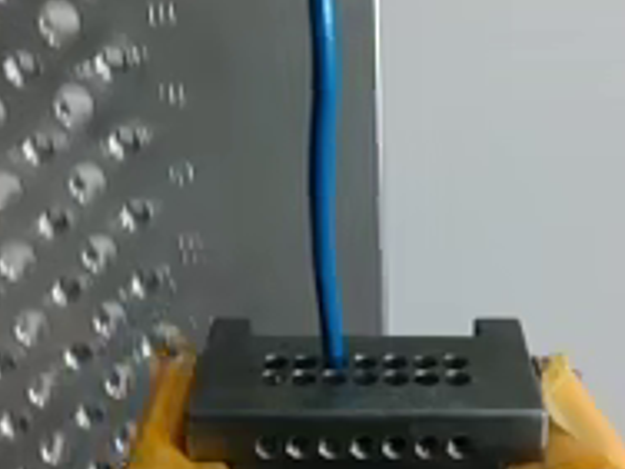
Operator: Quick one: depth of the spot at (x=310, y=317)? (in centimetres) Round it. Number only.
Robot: 27
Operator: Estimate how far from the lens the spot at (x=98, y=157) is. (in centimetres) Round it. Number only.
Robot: 24
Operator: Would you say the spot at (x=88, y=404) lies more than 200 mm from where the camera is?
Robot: Yep.
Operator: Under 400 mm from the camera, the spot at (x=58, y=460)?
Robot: Yep.
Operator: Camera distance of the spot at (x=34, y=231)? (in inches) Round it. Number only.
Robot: 10
